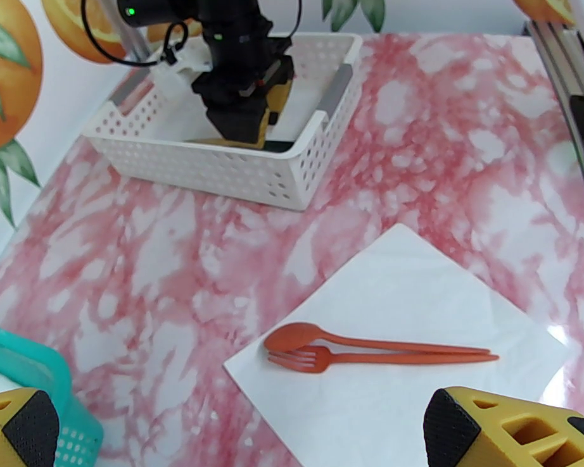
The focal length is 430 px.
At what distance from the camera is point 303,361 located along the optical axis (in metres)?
0.321

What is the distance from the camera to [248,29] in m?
0.346

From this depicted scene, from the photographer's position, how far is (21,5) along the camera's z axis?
48.8 cm

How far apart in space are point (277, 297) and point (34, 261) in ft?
1.068

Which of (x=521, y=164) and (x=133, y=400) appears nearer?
(x=133, y=400)

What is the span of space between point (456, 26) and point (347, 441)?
61.9 cm

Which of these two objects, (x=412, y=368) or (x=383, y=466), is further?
(x=412, y=368)

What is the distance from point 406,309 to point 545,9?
55.8 cm

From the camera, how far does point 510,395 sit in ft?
0.872

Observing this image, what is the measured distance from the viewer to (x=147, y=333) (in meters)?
0.372

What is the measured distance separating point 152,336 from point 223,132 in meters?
0.211

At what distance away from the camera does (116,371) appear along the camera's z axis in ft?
1.157

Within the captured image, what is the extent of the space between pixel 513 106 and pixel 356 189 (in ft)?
0.747

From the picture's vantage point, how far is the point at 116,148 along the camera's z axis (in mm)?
453

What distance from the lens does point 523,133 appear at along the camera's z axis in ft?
1.339

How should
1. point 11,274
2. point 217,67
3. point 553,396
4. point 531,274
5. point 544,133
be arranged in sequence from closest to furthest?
1. point 553,396
2. point 531,274
3. point 217,67
4. point 544,133
5. point 11,274

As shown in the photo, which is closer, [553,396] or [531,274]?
[553,396]

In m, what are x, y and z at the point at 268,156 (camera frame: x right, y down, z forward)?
(-0.019, -0.063, 0.352)

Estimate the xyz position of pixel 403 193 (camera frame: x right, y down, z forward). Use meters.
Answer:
(0.108, -0.037, 0.401)

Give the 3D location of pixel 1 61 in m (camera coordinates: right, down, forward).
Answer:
(-0.420, -0.251, 0.478)

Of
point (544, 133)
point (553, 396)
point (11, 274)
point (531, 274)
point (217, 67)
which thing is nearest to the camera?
point (553, 396)

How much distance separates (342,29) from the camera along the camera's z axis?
65.2cm

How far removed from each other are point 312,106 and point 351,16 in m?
0.243
